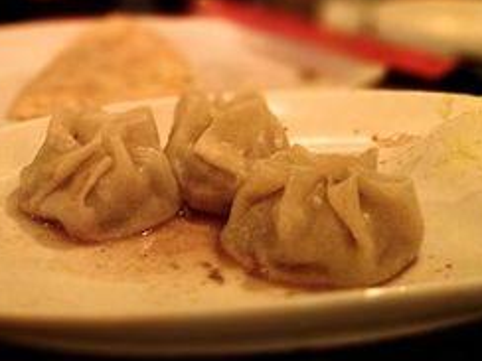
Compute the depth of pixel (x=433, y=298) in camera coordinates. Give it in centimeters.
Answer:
36.7 cm
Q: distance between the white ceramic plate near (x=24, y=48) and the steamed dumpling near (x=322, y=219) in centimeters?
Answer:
23.3 cm
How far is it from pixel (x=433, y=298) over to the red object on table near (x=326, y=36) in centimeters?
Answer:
24.2 cm
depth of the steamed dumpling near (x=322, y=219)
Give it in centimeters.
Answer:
40.4 cm
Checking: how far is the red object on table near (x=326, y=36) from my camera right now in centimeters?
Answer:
59.6 cm
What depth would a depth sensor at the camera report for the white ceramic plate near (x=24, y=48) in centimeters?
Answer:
60.0 cm
